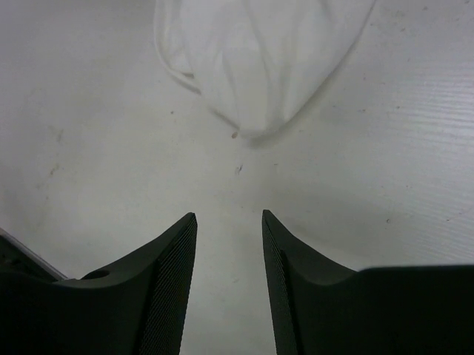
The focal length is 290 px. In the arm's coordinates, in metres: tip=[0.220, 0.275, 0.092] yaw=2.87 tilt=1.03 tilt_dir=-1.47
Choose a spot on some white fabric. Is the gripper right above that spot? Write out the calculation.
White fabric: at (257, 57)
Spot straight below the gripper: (284, 210)
Offset right in the image ~ -0.016 m
Offset up in the image ~ 0.116 m
Image right, in the arm's axes = (cos(yaw), sin(yaw)) = (cos(2.87), sin(2.87)) = (-0.963, 0.268)
Image up, in the arm's axes = (-sin(yaw), cos(yaw)) = (-0.268, -0.963)
Move = offset right * image right + offset up * image up = -0.016 * (-0.963, 0.268) + 0.116 * (-0.268, -0.963) = (-0.016, -0.116) m
Target = tip + move = (0.220, 0.275) + (-0.016, -0.116) = (0.204, 0.159) m
Length of the move = sqrt((-0.016)**2 + (-0.116)**2) = 0.117 m
Lined up (within 0.02 m)? 0.117 >= 0.02, so no
